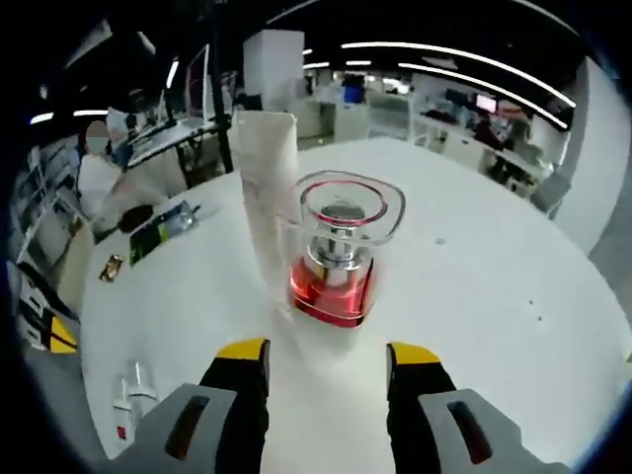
> Identify the one closer to the camera: the spot at pixel (253,226) or the white tube at (265,188).
the white tube at (265,188)
> Of the two, the spot at pixel (419,322) and the spot at pixel (169,124), which is closest to the camera?
the spot at pixel (419,322)
> How far off is the spot at pixel (465,258) from whoever took this picture?
27.8 centimeters
> How far from the camera would you say the spot at pixel (182,290) is?
21.6 centimeters
> Does the spot at pixel (341,140) appear closer to the camera than the spot at pixel (171,249) in this picture? Yes or no?
no
